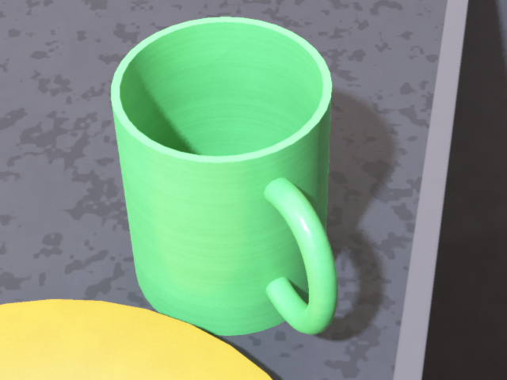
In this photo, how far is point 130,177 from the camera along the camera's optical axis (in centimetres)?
42.0

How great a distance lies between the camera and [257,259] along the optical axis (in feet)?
1.400

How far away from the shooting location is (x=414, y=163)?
0.521 meters

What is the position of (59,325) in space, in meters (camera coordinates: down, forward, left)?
(0.052, 0.445, 0.074)

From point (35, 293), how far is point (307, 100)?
0.136 metres

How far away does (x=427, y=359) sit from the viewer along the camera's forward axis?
39.2 cm

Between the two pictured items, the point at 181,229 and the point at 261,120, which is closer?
the point at 181,229

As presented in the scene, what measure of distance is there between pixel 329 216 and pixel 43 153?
0.134m

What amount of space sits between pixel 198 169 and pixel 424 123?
17.8 cm

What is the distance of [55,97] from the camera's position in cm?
55.6

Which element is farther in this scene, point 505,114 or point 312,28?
point 312,28

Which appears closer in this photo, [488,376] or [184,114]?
[488,376]

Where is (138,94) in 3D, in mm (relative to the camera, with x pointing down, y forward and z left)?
(-36, 440, 43)

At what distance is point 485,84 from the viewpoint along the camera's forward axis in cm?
30.4

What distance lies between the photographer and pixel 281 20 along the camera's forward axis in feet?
1.947

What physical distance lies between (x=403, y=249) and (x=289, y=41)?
0.350ft

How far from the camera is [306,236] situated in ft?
1.273
